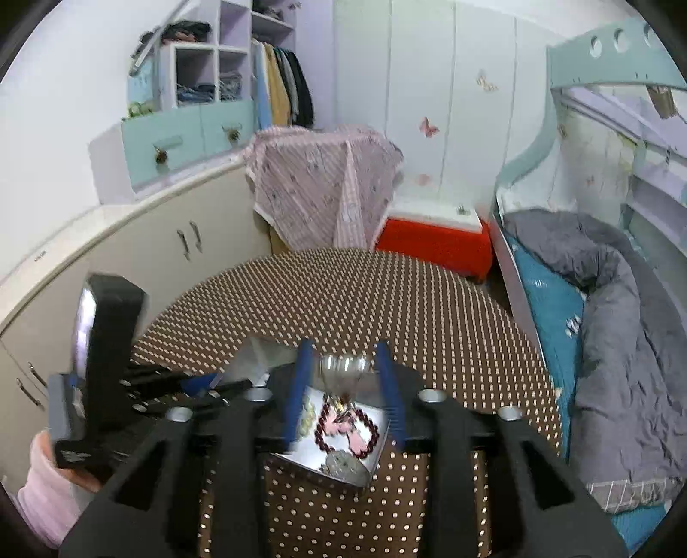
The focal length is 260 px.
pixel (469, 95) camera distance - 116.8 cm
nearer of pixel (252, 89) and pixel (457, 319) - pixel (457, 319)
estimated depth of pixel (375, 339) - 32.0 cm
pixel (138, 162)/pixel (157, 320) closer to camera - pixel (157, 320)
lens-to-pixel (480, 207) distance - 155.8 cm
